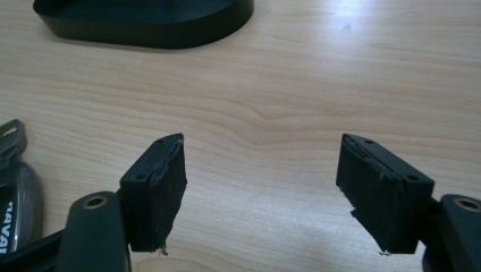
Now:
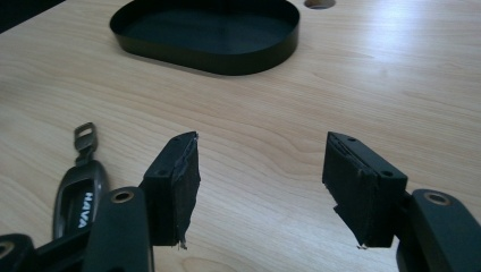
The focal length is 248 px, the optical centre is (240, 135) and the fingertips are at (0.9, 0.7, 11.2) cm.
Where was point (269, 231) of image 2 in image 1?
[238, 213]
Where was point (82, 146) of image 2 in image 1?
[4, 148]
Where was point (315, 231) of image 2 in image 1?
[292, 204]
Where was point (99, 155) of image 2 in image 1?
[27, 156]
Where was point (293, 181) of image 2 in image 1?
[261, 153]
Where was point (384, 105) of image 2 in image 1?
[351, 60]
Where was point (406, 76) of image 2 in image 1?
[370, 28]
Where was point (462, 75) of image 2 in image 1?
[426, 21]
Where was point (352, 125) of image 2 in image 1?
[320, 83]
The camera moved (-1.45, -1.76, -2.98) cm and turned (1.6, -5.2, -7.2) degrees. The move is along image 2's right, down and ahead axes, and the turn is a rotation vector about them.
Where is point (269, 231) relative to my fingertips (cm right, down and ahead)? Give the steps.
In image 1: (238, 213)
Lens distortion: small
With the camera's turn undone = (238, 213) rotated by (-1.6, 5.2, 7.2) degrees = (250, 221)
Disparity in x = 250 − 269 = -19 px
Pixels from centre = 250 − 240 = 10 px
Depth = (focal length × move right − pixels from centre × move ahead) / disparity = (248 × (-1.45) − 10 × (-2.98)) / (-19) = (-359.6 − (-29.8)) / (-19) = -329.8 / (-19) = 17.4 cm
Right of the camera = (x − centre x) × depth / focal length = (269 − 240) × 17.4 / 248 = 2.0 cm
Down from the camera = (y − centre y) × depth / focal length = (231 − 135) × 17.4 / 248 = 6.7 cm
Offset = (right, down, depth) − fingertips = (2.0, 6.7, 17.4) − (0.9, 0.7, 11.2) = (1.1, 6.0, 6.2) cm
Would closing now pinch that exact spot? no
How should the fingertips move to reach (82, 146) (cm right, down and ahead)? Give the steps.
In image 1: (4, 148)
Lens distortion: small
With the camera's turn undone = (4, 148) rotated by (-1.6, 5.2, 7.2) degrees = (43, 128)
Disparity in x = 43 − 82 = -39 px
Pixels from centre = 43 − 240 = -197 px
Depth = (focal length × move right − pixels from centre × move ahead) / disparity = (248 × (-1.45) − (-197) × (-2.98)) / (-39) = (-359.6 − 587.06) / (-39) = -946.66 / (-39) = 24.3 cm
Right of the camera = (x − centre x) × depth / focal length = (82 − 240) × 24.3 / 248 = -15.5 cm
Down from the camera = (y − centre y) × depth / focal length = (146 − 135) × 24.3 / 248 = 1.1 cm
Offset = (right, down, depth) − fingertips = (-15.5, 1.1, 24.3) − (0.9, 0.7, 11.2) = (-16.4, 0.4, 13.1) cm
Would closing now pinch that exact spot? no
